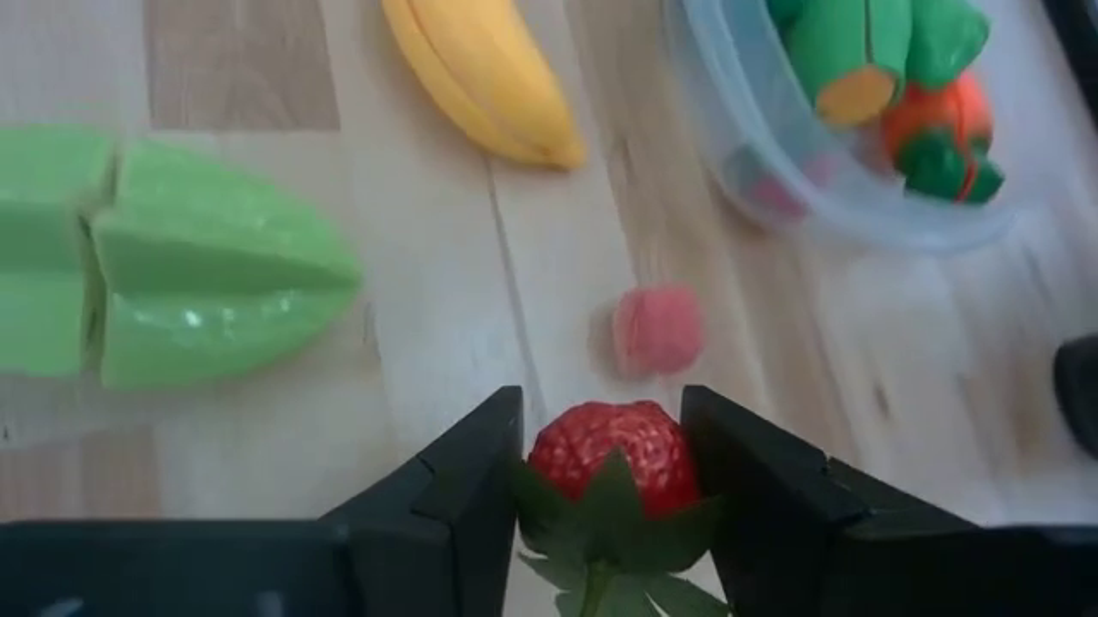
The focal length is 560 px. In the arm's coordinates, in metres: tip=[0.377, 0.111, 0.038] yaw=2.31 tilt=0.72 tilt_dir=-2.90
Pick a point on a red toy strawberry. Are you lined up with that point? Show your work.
Red toy strawberry: pixel (611, 449)
Going straight down, the gripper lands at: (606, 407)
Error right in the image ≈ -0.009 m
Error up in the image ≈ -0.009 m
Image right, in the arm's axes = (cos(yaw), sin(yaw)) = (cos(2.31), sin(2.31)) = (-0.674, 0.739)
Image up, in the arm's axes = (-sin(yaw), cos(yaw)) = (-0.739, -0.674)
Move = error right * image right + error up * image up = -0.009 * (-0.674, 0.739) + (-0.009) * (-0.739, -0.674) = (0.013, -0.001) m
New position = tip + move = (0.377, 0.111) + (0.013, -0.001) = (0.390, 0.110) m
Length of the move = sqrt(0.013^2 + (-0.001)^2) = 0.013 m
Lined up (within 0.02 m)? 0.013 < 0.02, so yes
